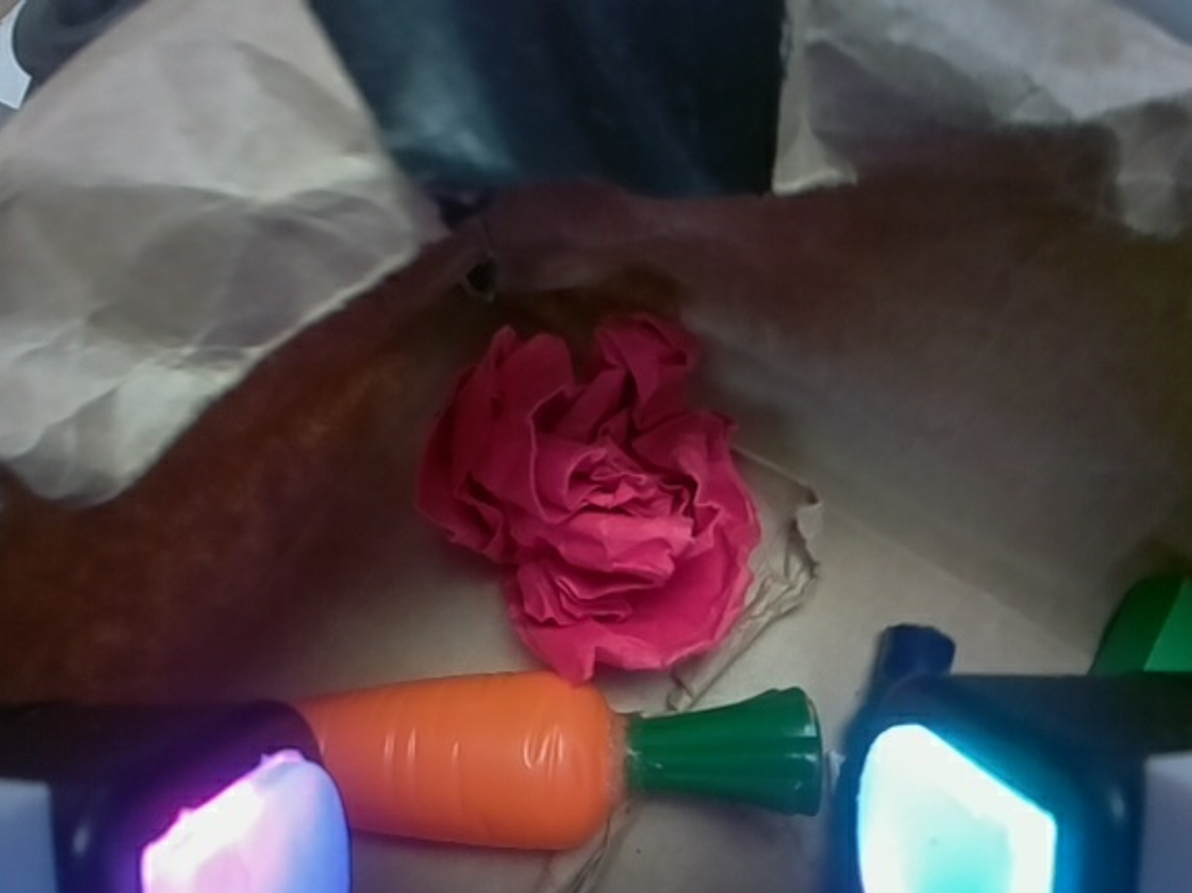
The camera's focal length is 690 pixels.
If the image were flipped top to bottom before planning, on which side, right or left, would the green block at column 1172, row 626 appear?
right
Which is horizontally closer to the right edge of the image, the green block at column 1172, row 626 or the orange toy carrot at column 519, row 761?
the green block
